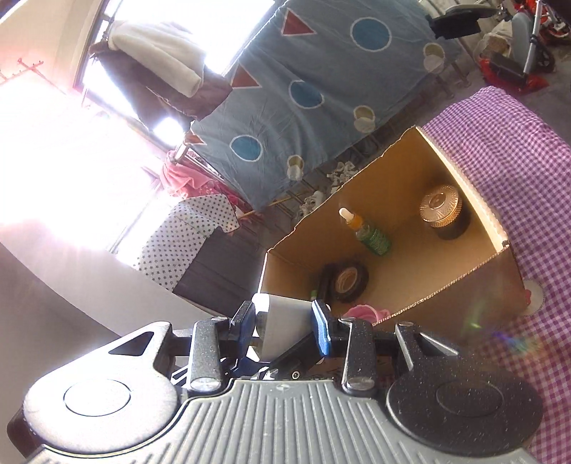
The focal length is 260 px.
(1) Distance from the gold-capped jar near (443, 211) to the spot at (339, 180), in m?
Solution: Around 1.33 m.
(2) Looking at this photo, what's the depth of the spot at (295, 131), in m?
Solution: Around 1.47 m.
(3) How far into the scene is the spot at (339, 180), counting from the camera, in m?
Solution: Around 1.53 m.
